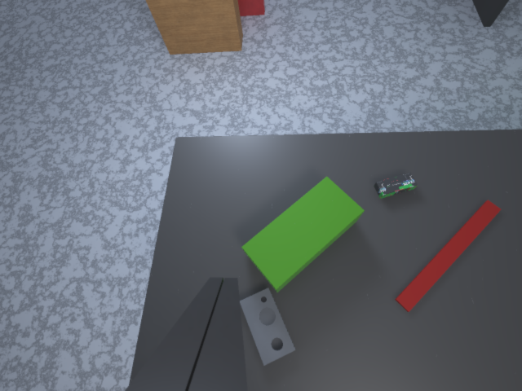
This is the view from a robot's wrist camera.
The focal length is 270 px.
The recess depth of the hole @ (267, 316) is 0.4 cm.
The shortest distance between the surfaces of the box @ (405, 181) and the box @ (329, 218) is 6.8 cm.
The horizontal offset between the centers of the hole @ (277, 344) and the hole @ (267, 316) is 4.3 cm.
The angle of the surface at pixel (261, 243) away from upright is 90 deg.
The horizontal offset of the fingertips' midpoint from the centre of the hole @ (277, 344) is 5.8 cm.
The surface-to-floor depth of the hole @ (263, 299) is 0.9 cm.
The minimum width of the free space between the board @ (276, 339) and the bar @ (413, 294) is 18.6 cm.
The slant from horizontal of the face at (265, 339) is 0 deg.
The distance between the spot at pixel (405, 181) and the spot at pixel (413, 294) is 20.6 cm.
